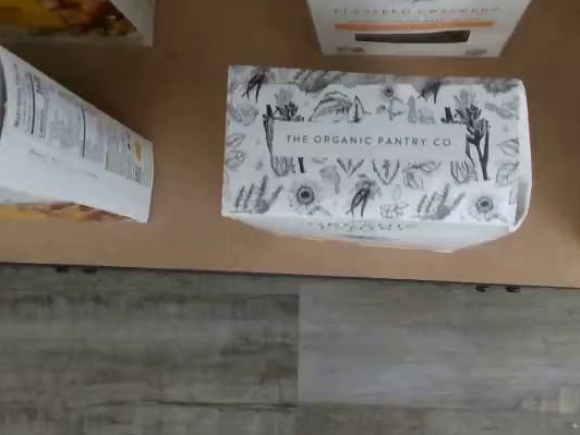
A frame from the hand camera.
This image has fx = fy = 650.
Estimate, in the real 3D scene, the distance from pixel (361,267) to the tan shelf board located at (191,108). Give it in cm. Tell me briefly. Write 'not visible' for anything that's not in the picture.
Somewhere around 16.5 cm.

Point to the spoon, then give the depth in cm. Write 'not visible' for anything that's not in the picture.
not visible

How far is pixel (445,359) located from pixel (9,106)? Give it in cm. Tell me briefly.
Approximately 36.3 cm.

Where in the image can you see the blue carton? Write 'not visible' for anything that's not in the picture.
not visible

